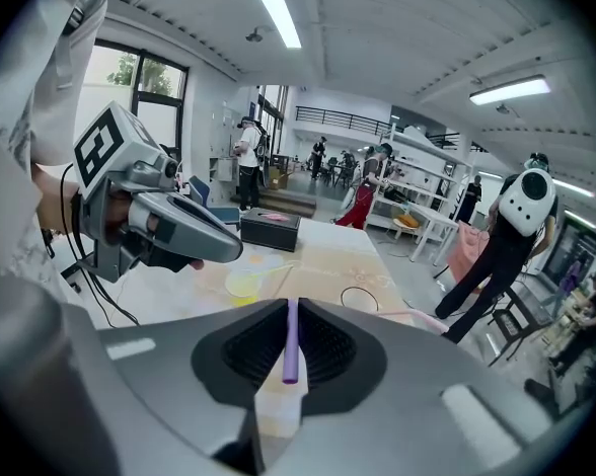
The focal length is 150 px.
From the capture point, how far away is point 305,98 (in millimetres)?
3856

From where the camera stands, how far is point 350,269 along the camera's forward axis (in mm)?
513

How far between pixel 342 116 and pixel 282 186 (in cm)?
323.2

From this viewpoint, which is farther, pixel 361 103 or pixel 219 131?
pixel 361 103

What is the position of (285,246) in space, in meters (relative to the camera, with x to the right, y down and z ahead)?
(-0.045, 0.031, 0.538)

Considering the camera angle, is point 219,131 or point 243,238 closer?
point 243,238

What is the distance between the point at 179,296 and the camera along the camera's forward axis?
320mm

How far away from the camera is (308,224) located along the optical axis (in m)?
0.771

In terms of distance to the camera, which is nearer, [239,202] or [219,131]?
[219,131]

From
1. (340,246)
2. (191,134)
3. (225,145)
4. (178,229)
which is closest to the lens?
(178,229)

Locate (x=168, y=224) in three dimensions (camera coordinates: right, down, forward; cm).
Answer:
(-10.4, -0.9, 10.1)

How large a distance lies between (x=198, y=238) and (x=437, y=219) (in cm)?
258.4

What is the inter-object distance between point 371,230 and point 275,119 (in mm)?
4655

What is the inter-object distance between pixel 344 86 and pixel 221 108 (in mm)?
2381

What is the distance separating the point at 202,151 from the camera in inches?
82.45

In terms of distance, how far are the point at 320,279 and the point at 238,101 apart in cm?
429.8

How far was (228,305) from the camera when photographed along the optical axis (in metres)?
0.334

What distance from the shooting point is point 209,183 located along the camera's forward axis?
2399mm

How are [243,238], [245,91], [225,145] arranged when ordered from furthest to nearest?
[245,91], [225,145], [243,238]

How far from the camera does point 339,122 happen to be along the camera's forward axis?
13.621 feet

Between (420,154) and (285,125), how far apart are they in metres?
5.124

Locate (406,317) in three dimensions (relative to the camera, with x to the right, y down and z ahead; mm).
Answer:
(304, 228, 358)

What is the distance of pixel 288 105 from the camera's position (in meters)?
4.057
